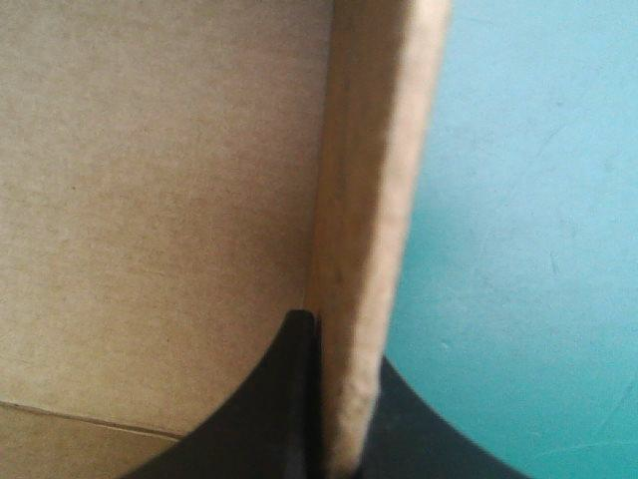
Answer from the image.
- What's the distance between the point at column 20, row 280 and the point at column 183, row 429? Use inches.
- I'd say 3.2 in.
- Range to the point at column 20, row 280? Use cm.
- Around 18.3 cm.
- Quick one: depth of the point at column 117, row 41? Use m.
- Estimated at 0.165 m.
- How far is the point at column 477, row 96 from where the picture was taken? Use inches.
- 6.5 in from the camera.
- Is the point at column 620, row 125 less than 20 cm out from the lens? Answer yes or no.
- yes
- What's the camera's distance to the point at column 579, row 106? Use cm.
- I'd say 16.2 cm.
